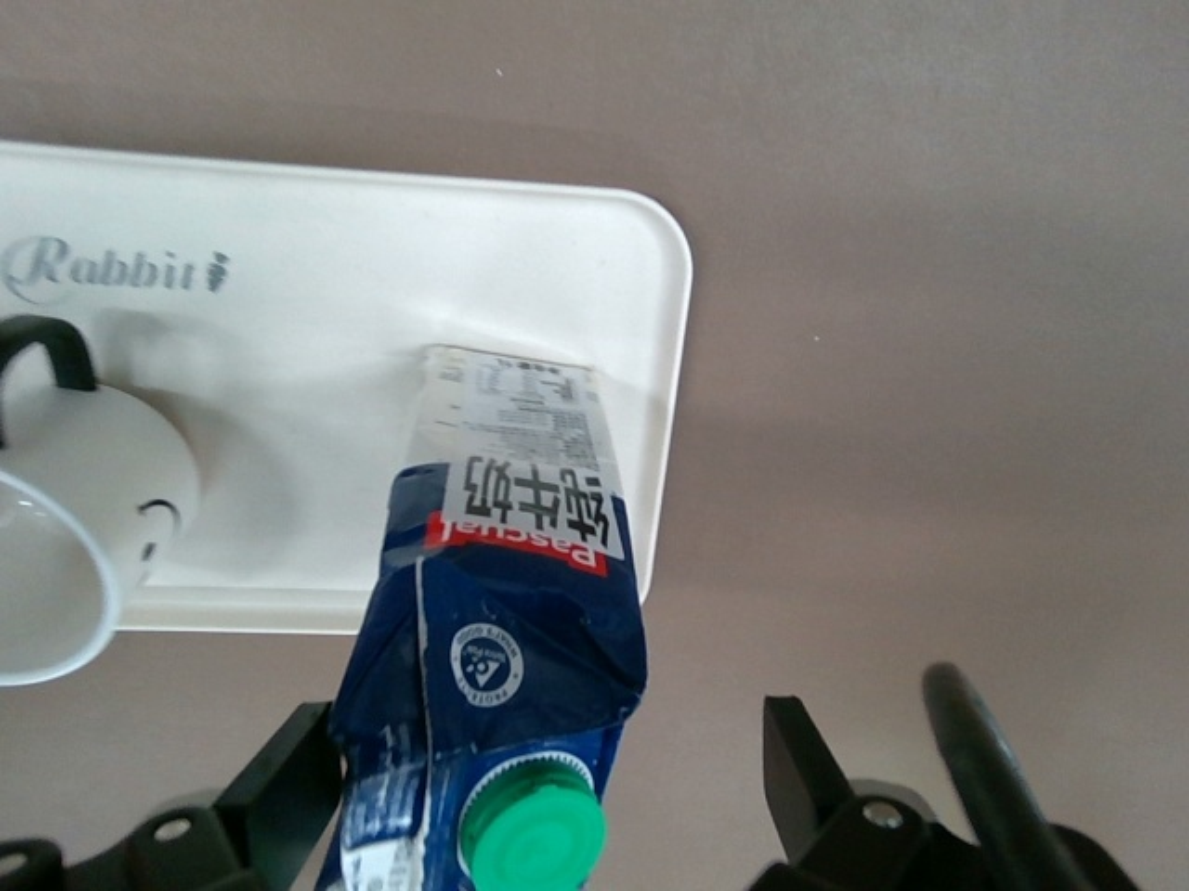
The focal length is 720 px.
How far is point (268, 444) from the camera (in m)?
0.324
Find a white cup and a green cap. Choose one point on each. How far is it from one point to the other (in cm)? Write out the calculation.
White cup: pixel (97, 472), depth ≈ 25.8 cm
Green cap: pixel (534, 826), depth ≈ 12.6 cm
Difference across the image ≈ 18.0 cm
Depth difference = 25.8 - 12.6 = 13.2 cm
Distance = sqrt(difference across the image^2 + depth difference^2) = sqrt(18.0^2 + 13.2^2) = 22.3 cm
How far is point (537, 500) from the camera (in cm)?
19.5
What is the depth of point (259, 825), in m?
0.115
